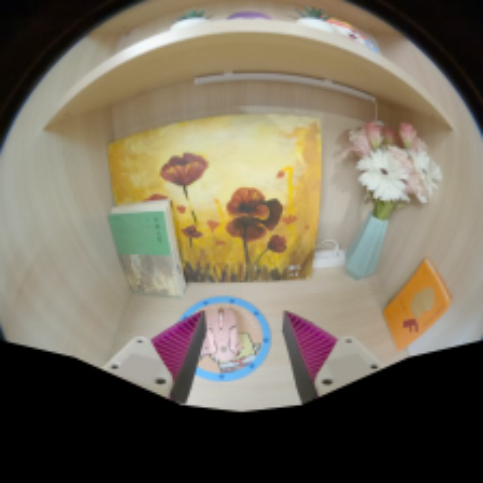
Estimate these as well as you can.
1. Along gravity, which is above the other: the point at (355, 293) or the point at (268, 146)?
The point at (268, 146).
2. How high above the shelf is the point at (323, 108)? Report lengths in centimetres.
42.7 cm.
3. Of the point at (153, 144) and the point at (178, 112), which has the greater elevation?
The point at (178, 112).
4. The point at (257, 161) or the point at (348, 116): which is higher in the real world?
The point at (348, 116).
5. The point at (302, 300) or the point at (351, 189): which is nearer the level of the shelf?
The point at (302, 300).
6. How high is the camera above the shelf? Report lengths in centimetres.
39.6 cm.
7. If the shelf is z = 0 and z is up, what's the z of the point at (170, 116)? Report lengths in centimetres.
41.9 cm.
